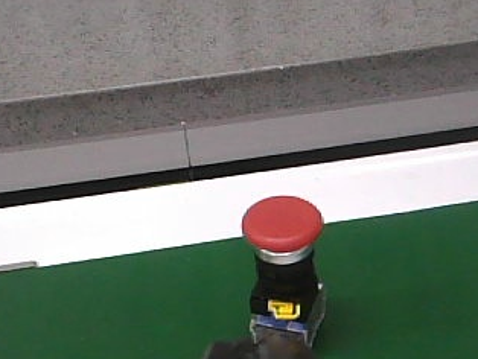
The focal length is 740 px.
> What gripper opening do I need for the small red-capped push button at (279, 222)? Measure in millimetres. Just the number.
36
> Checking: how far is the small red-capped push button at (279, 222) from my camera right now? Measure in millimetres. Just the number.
337
